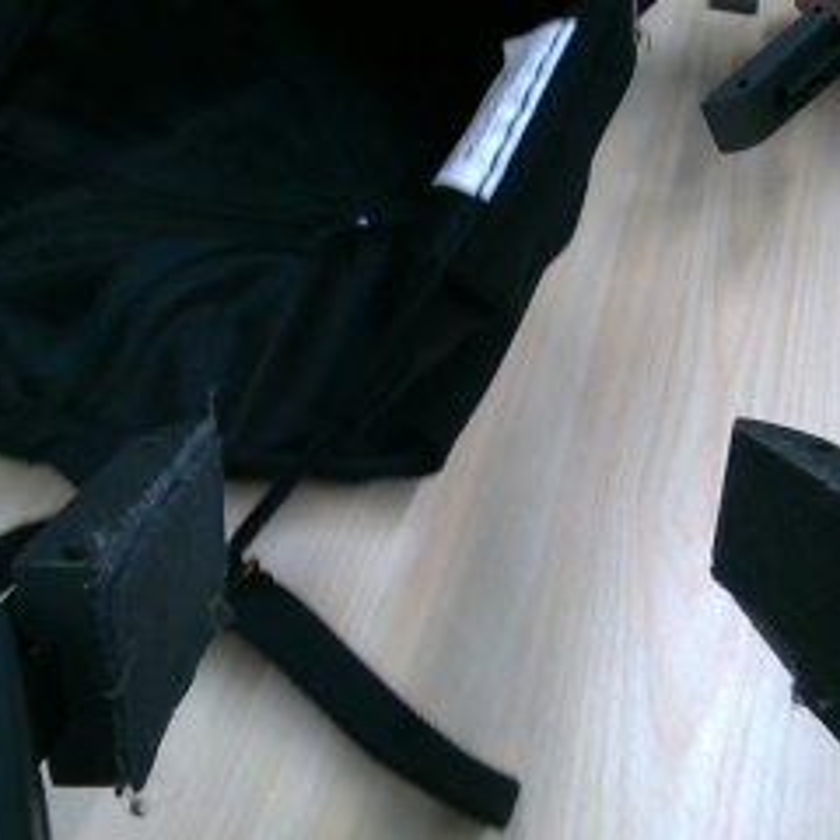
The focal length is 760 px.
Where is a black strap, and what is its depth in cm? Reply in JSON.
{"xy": [278, 624], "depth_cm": 17.2}
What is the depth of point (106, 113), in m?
0.253
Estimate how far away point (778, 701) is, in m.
0.170
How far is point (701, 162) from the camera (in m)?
0.277
